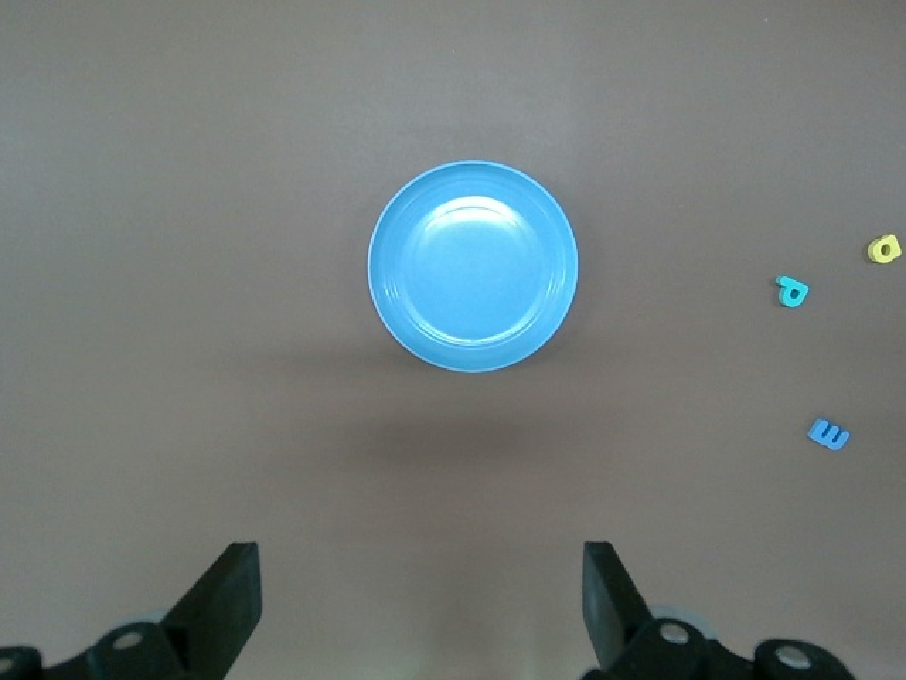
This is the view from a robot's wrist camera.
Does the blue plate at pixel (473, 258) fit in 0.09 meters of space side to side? No
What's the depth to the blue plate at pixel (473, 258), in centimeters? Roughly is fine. 53 centimeters
